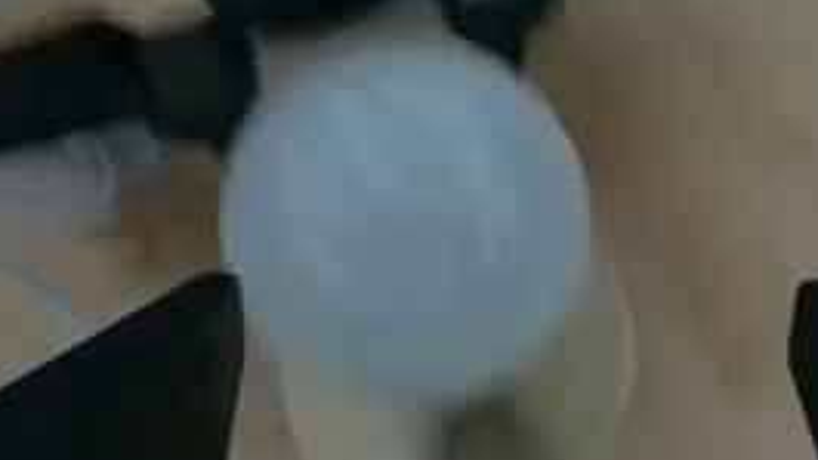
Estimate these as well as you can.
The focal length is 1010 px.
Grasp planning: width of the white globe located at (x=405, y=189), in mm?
58 millimeters
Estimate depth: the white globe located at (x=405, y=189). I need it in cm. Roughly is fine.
16 centimeters
